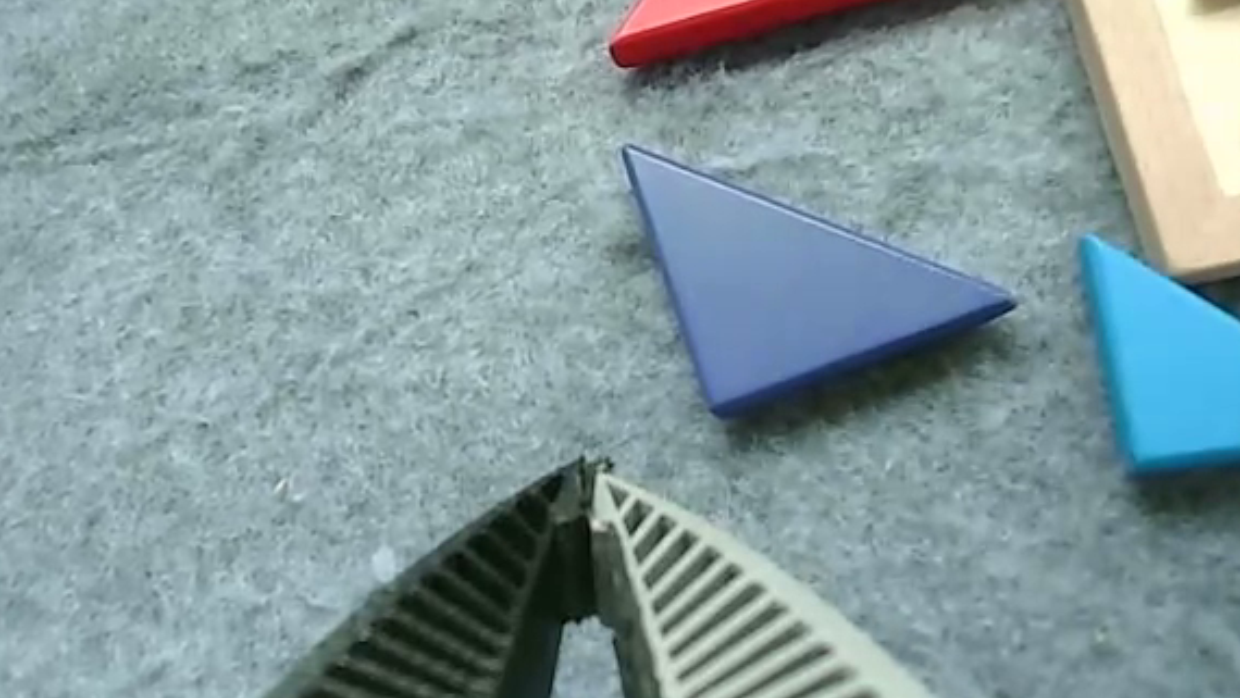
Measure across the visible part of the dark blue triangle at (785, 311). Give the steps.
Physical size: about 3.0 cm
Opposite edges: (748, 407), (822, 219)
Size in the image = sqrt((822 - 748)^2 + (407 - 219)^2) = 202 px
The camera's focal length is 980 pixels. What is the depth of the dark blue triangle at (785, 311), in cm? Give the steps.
Depth = focal length * physical size / size in the image = 980 * 3.0 / 202 = 14.6 cm
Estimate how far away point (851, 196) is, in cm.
15.8
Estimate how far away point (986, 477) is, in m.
0.142
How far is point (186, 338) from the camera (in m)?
0.185
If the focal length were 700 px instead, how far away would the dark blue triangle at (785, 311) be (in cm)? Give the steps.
Depth = focal length * physical size / size in the image = 700 * 3.0 / 202 = 10.4 cm
